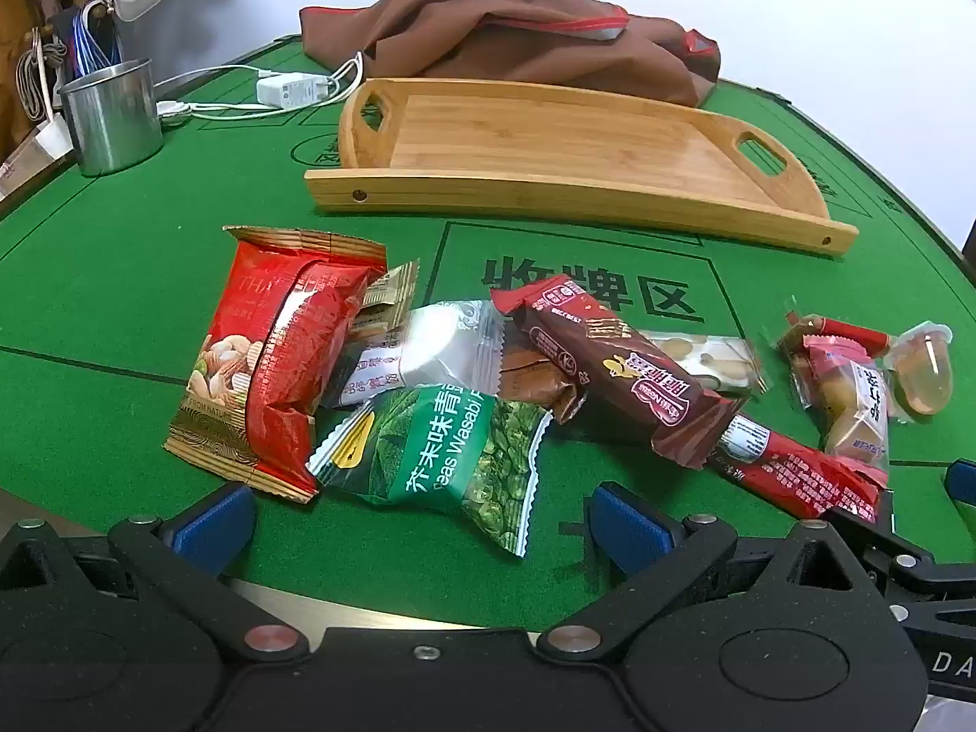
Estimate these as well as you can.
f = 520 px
### open gripper how much for the wasabi pea packet at (442,447)?
[A] 5.3 inches
[B] 1.4 inches
[C] 2.7 inches
[D] 0.7 inches
B

### Compute the real length of the wasabi pea packet at (442,447).
[A] 2.4 inches
[B] 4.6 inches
A

### In the actual world, the red nut packet at (791,475) is how far from the wasabi pea packet at (442,447)?
[A] 4.9 inches
[B] 1.4 inches
[C] 2.6 inches
[D] 0.8 inches
A

